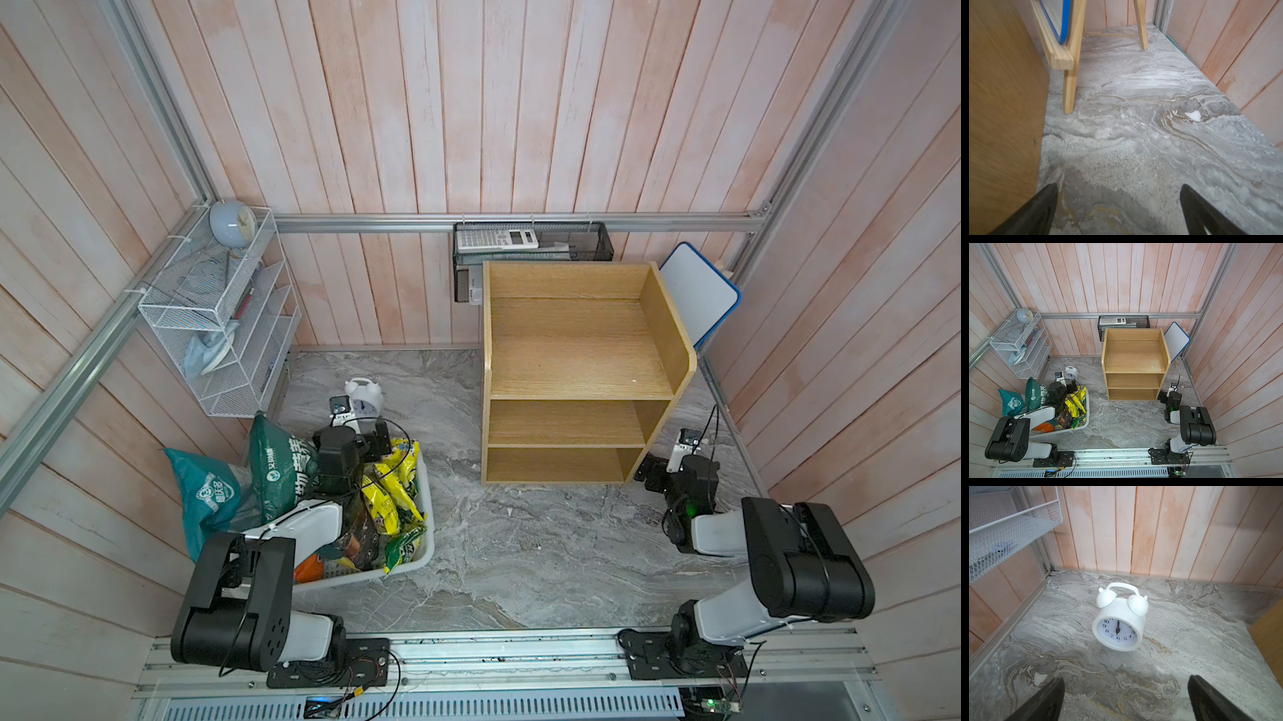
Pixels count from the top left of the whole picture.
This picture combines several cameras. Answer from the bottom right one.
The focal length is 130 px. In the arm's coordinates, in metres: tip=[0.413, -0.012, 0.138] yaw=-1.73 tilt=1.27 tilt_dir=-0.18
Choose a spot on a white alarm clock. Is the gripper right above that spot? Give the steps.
White alarm clock: pixel (1118, 623)
Spot straight below the gripper: (1123, 714)
Gap right in the picture ≈ -0.011 m
Gap up in the picture ≈ 0.098 m
Picture right, in the arm's axes = (cos(yaw), sin(yaw)) = (cos(-1.73), sin(-1.73)) = (-0.159, -0.987)
Picture up, in the arm's axes = (-sin(yaw), cos(yaw)) = (0.987, -0.159)
Move = gap right × picture right + gap up × picture up = -0.011 × (-0.159, -0.987) + 0.098 × (0.987, -0.159) = (0.098, -0.005) m
New position = tip + move = (0.413, -0.012) + (0.098, -0.005) = (0.511, -0.017) m
Length of the move = √(0.098² + (-0.005)²) = 0.098 m
Lined up (within 0.02 m)? 0.098 ≥ 0.02, so no
